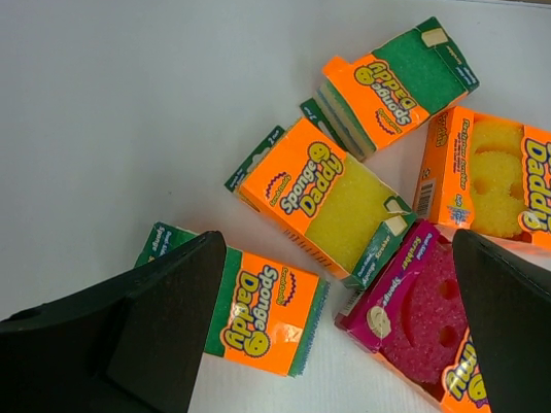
For a person facing the camera, which one is on their right, the yellow Sponge Daddy at (324,199) or the yellow Scrub Daddy at (505,177)?
the yellow Sponge Daddy
With respect to the yellow Scrub Daddy at (505,177), does a rightward slide of the gripper in the camera image move it toward it or away from it?
toward it
